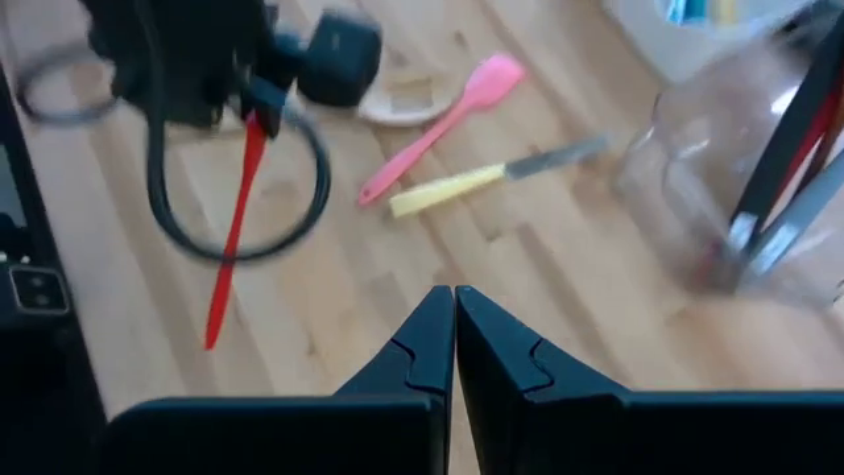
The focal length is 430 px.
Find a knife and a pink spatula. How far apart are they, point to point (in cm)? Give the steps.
Knife: pixel (431, 193), depth ~ 38.9 cm
Pink spatula: pixel (496, 77), depth ~ 42.3 cm
Difference across the image ~ 13.5 cm
Depth difference = 42.3 - 38.9 = 3.4 cm
Distance = sqrt(difference across the image**2 + depth difference**2) = sqrt(13.5**2 + 3.4**2) = 13.9 cm
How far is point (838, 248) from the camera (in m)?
0.364
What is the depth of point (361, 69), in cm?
26.9
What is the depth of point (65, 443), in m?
0.363
